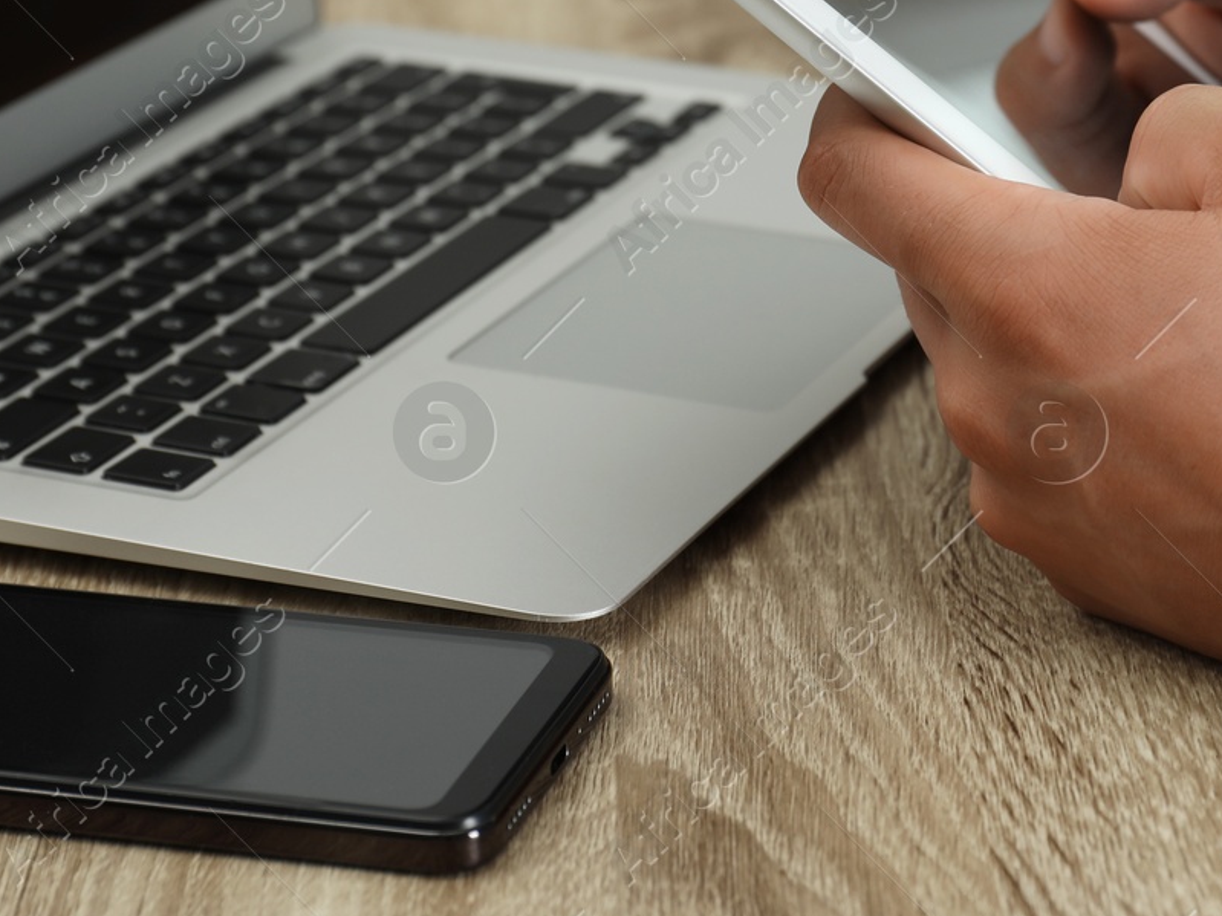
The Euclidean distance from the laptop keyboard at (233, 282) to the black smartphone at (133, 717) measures 15.0 cm.
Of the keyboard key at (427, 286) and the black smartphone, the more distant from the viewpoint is the keyboard key.
